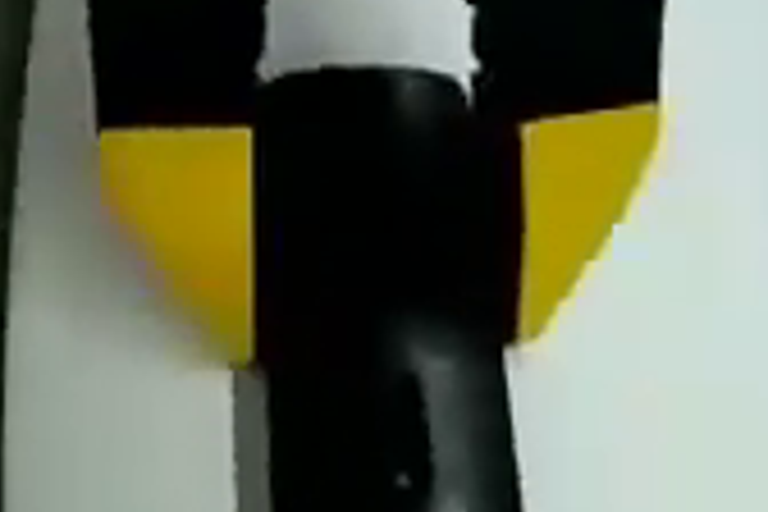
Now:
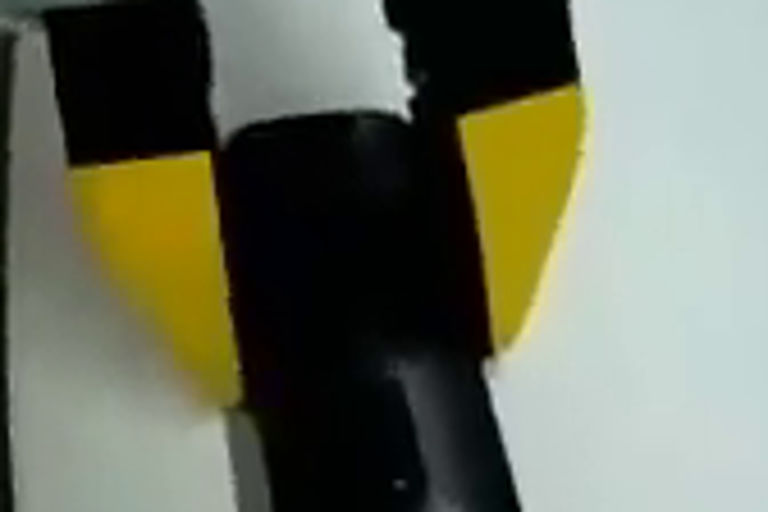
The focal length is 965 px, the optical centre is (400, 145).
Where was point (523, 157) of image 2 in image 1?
[584, 170]
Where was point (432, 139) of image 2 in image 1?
[490, 134]
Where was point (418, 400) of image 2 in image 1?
[435, 395]
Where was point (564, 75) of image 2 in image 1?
[643, 92]
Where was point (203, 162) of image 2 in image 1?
[243, 136]
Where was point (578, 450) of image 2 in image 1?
[587, 458]
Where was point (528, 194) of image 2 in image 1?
[581, 205]
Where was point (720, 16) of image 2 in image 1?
out of view
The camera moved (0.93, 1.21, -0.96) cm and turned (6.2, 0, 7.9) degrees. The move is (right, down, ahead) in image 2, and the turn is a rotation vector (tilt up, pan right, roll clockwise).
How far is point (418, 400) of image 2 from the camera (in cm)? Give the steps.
In image 1: (435, 395)
Lens distortion: small
Without the rotation = (435, 395) rotated by (-6.2, 0, -7.9) degrees = (479, 502)
Parallax in y = 502 - 400 = 102 px
Pixels from centre = 502 - 145 = 357 px
Depth = (focal length · move down - pixels from centre · move ahead) / parallax = (965 · 1.21 - 357 · (-0.96)) / 102 = (1167.65 - (-342.72)) / 102 = 1510.37 / 102 = 14.8 cm
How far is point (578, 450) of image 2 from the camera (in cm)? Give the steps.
In image 1: (587, 458)
Lens distortion: too large to triangulate
Depth by eye ≈ 16.0 cm
